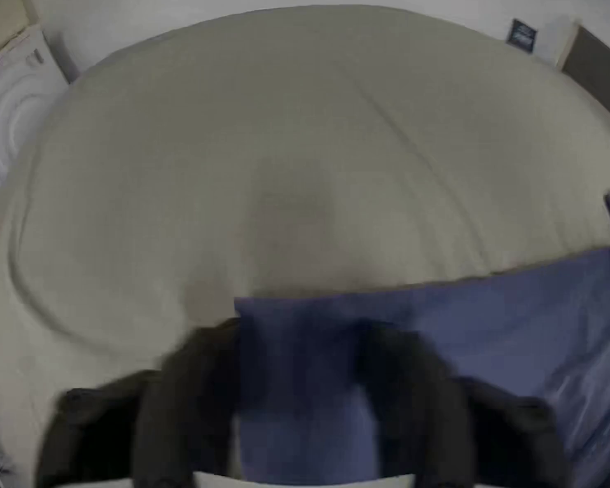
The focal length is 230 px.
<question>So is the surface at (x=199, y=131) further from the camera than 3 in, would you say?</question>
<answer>Yes</answer>
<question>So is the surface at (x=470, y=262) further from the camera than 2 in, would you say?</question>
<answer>Yes</answer>
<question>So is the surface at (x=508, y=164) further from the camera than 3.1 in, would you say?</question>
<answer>Yes</answer>
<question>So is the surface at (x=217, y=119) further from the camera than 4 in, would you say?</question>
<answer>Yes</answer>
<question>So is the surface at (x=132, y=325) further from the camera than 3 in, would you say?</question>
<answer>Yes</answer>
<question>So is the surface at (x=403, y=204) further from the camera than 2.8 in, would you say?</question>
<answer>Yes</answer>
